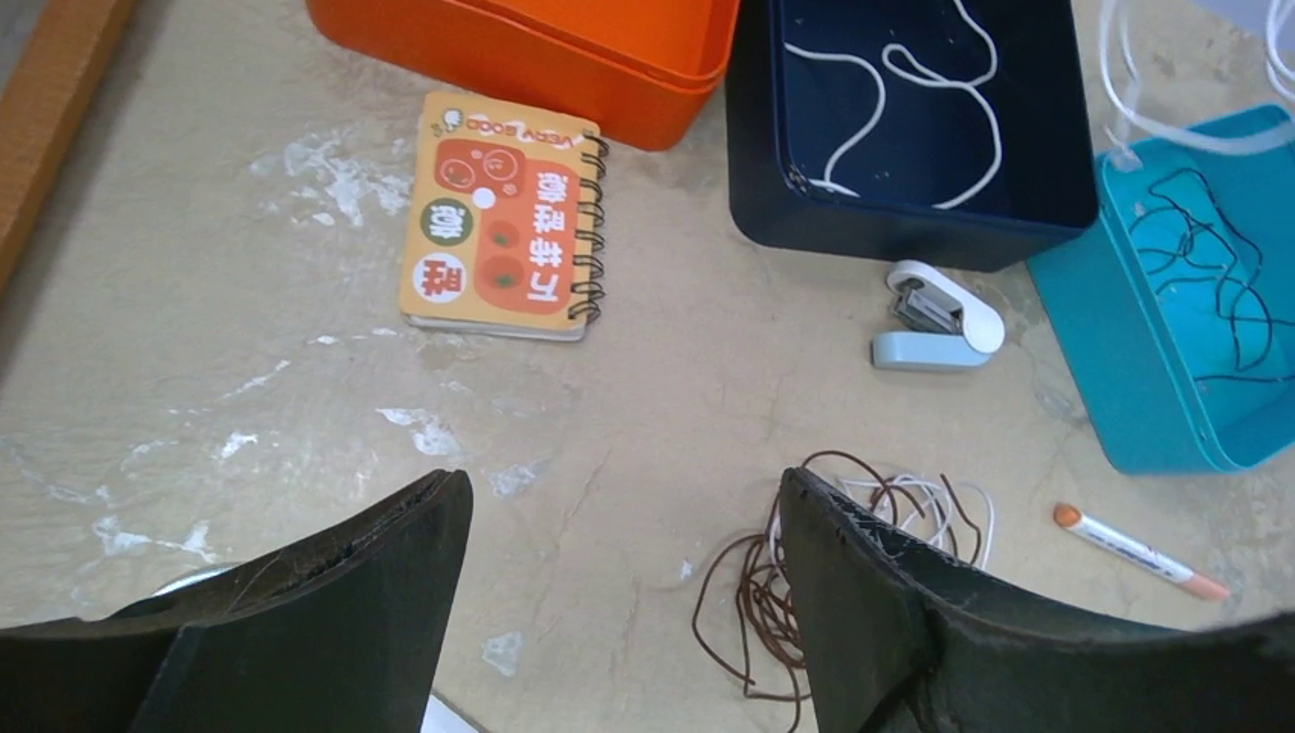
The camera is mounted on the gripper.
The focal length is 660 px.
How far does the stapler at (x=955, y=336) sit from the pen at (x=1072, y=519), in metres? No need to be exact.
0.13 metres

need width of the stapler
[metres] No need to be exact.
0.05 metres

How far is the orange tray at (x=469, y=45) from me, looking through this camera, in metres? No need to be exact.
0.28 metres

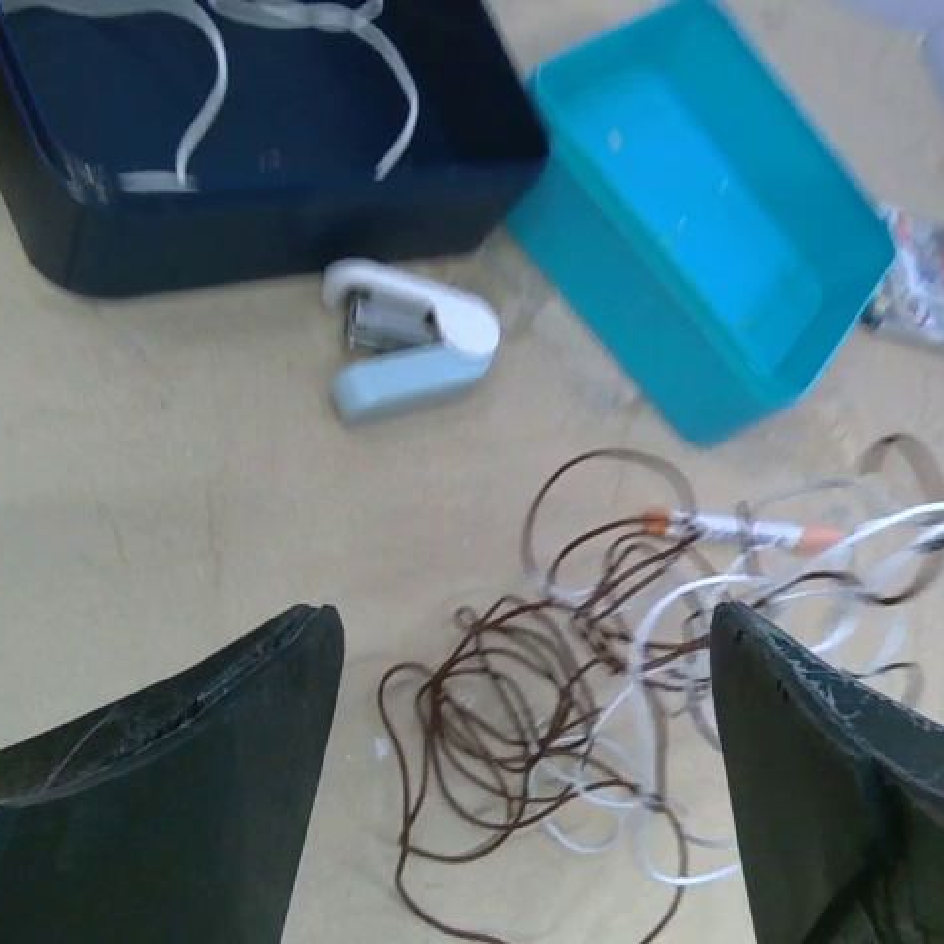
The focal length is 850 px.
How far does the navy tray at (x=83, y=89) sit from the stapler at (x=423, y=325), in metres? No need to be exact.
0.14 metres

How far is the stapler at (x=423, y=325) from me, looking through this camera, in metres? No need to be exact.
0.32 metres

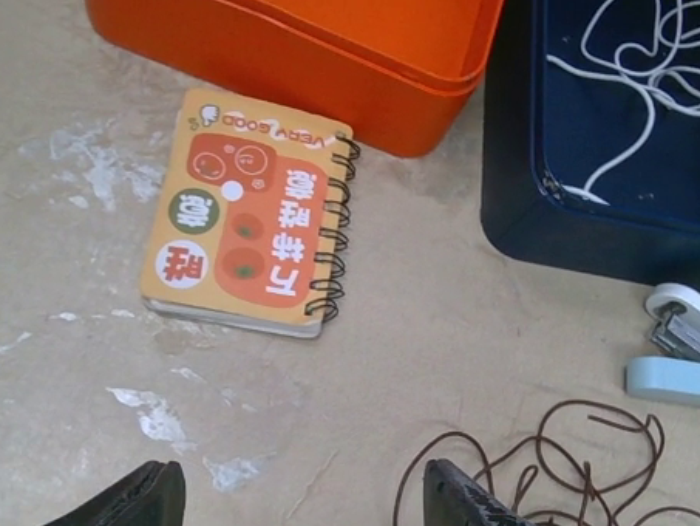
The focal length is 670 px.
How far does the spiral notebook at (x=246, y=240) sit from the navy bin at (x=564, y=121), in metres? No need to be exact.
0.19 metres

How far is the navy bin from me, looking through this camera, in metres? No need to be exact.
0.35 metres

